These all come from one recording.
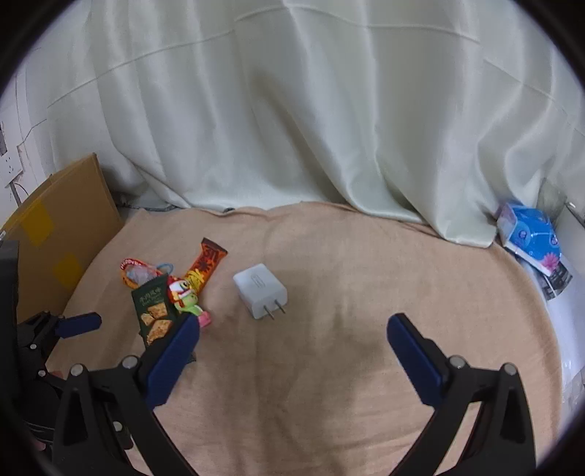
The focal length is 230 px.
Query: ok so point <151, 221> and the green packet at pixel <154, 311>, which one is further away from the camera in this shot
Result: point <151, 221>
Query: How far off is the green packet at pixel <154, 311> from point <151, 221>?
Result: about 244 millimeters
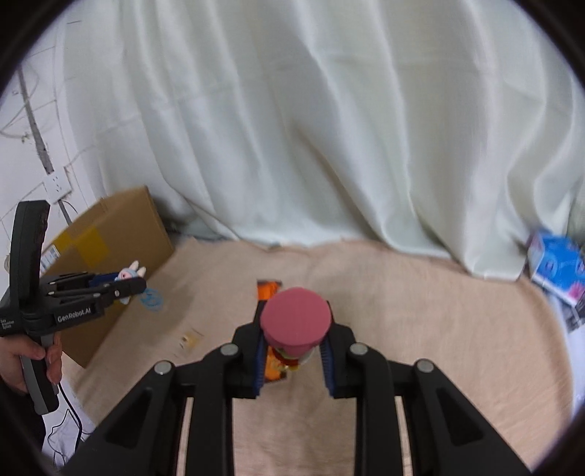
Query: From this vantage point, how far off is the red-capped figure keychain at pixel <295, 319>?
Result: about 87 millimeters
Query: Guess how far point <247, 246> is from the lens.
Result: about 415 millimeters
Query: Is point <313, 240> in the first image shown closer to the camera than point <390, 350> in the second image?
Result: no
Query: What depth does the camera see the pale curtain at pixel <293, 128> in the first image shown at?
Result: about 272 millimeters
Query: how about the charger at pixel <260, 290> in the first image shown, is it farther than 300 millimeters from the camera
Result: no
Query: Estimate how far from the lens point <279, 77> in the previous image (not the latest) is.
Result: about 200 millimeters
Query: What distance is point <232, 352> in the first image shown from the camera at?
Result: about 186 millimeters
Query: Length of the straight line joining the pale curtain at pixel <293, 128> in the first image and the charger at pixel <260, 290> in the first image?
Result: about 212 millimeters
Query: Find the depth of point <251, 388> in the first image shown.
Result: about 159 millimeters
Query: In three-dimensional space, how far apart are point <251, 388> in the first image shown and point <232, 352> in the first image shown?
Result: about 40 millimeters
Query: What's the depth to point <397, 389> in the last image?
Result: about 63 millimeters
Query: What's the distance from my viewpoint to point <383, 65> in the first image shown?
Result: about 189 millimeters
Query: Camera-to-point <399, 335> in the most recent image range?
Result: about 218 millimeters
